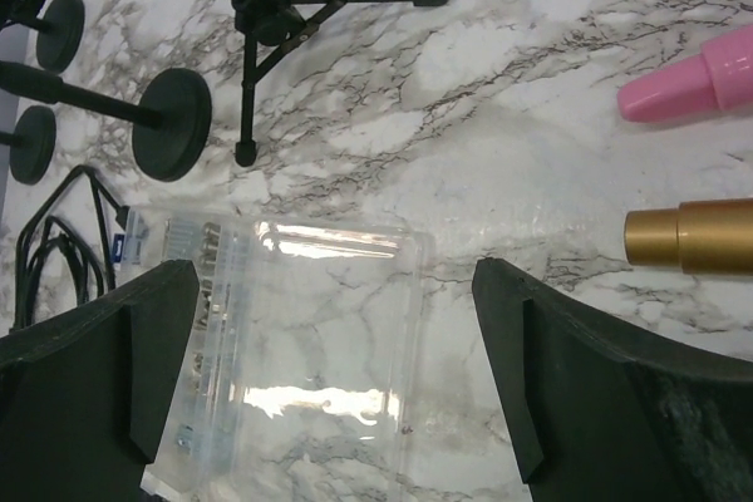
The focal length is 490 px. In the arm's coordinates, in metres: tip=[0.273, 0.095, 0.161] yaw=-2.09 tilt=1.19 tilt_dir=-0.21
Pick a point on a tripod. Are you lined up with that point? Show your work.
Tripod: at (269, 19)
Spot straight below the gripper: (508, 285)
Offset right in the picture ≈ -0.125 m
Offset up in the picture ≈ 0.176 m
Picture right, in the arm's axes = (cos(yaw), sin(yaw)) = (cos(-2.09), sin(-2.09)) = (-0.496, -0.868)
Picture up, in the arm's axes = (-sin(yaw), cos(yaw)) = (0.868, -0.496)
Move = offset right · picture right + offset up · picture up = -0.125 · (-0.496, -0.868) + 0.176 · (0.868, -0.496) = (0.215, 0.021) m
Target = tip + move = (0.273, 0.095) + (0.215, 0.021) = (0.488, 0.116) m
Length of the move = √(0.215² + 0.021²) = 0.216 m
Lined up (within 0.02 m)? 0.216 ≥ 0.02, so no
